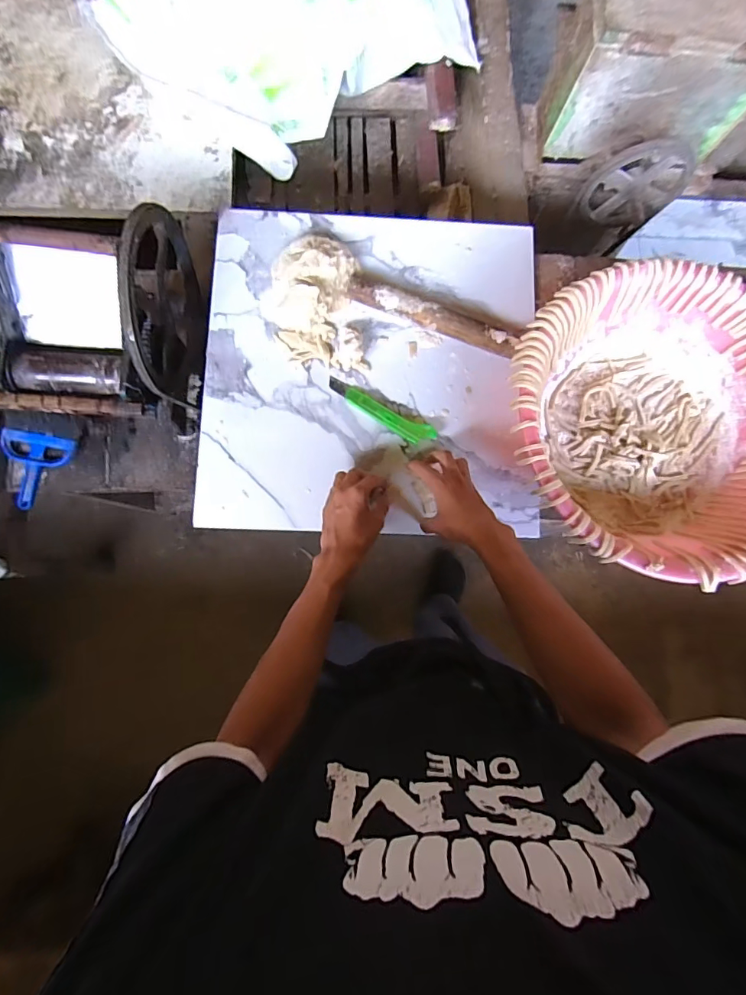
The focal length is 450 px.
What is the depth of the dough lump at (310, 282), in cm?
66.6
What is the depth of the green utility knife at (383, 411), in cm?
66.3
